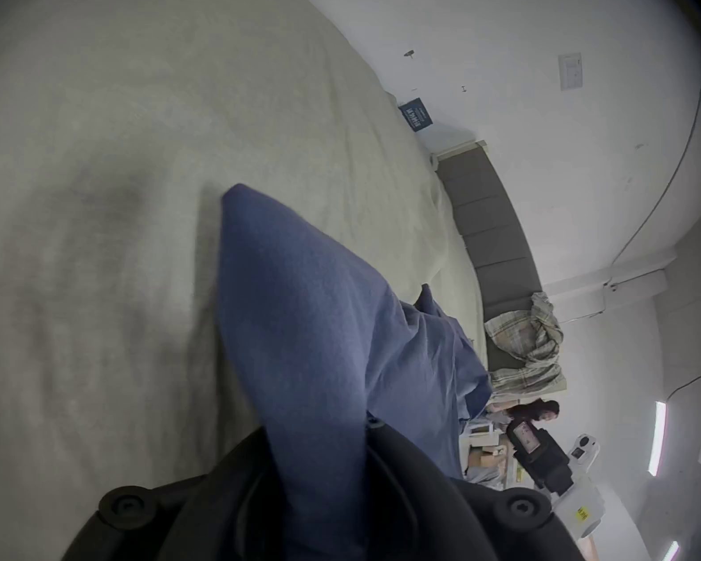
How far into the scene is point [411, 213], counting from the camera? 37.4 cm
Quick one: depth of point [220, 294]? 7.9 cm
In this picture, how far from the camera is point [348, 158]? 21.3 cm
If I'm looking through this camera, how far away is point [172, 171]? 7.1 cm
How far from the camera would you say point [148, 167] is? 6.2 cm
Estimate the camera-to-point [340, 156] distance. 19.9 cm
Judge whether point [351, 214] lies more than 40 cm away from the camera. no
